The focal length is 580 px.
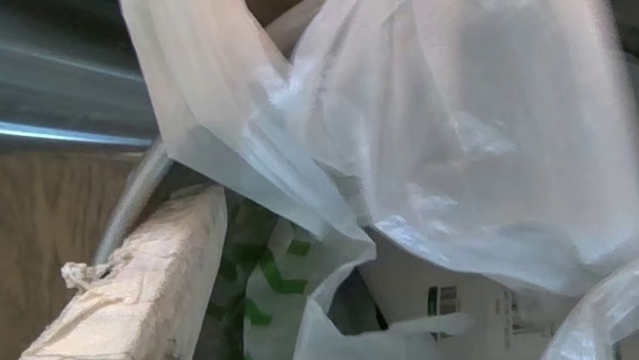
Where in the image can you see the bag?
(449, 133)

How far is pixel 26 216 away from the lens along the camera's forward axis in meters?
0.51

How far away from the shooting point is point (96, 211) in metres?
0.49

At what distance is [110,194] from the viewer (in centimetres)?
48.6

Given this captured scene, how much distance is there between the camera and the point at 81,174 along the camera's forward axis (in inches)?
19.27
